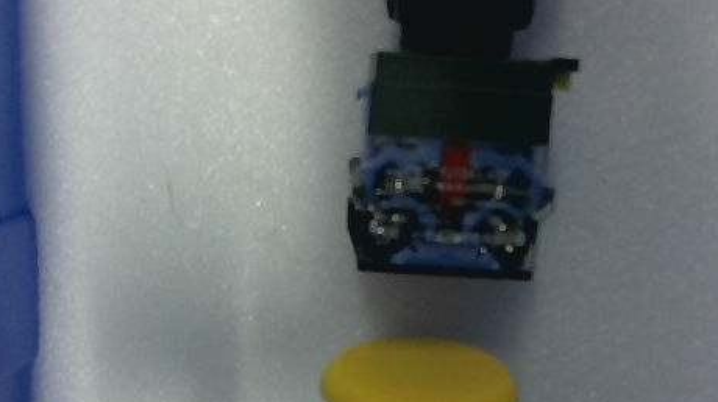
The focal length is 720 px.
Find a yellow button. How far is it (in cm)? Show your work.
Position in the image: (398, 385)
Edge pixels: (322, 387), (515, 387)
Apparent span = 515 − 322 = 193 px
Real span ≈ 3.9 cm
Depth = focal length × real span / apparent span = 720 × 3.9 / 193 = 14.5 cm
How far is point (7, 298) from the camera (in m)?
0.149
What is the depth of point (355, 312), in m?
0.163
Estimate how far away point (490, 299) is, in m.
0.163
